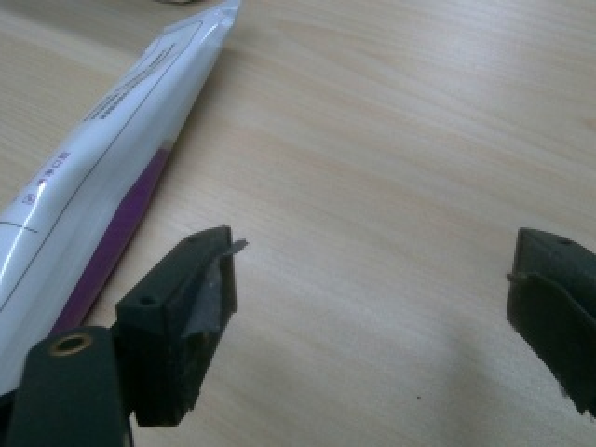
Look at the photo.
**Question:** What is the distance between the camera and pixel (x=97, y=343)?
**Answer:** 6.5 cm

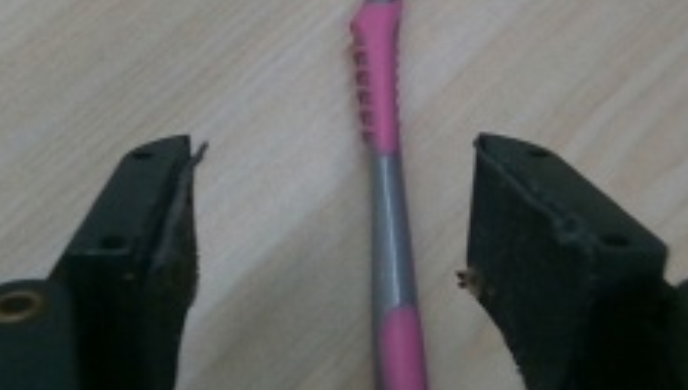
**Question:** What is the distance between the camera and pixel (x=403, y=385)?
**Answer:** 12.7 cm

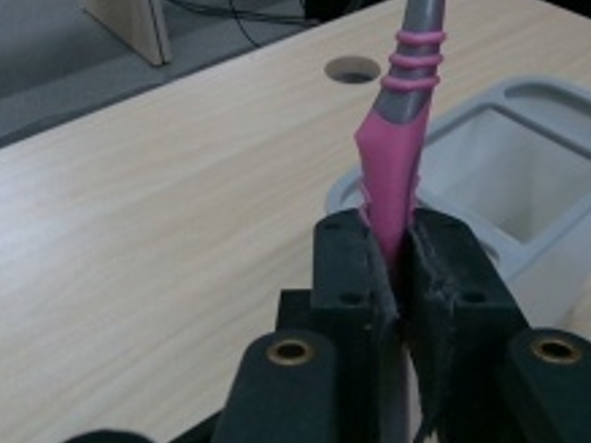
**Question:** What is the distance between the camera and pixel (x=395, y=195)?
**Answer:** 10.0 cm

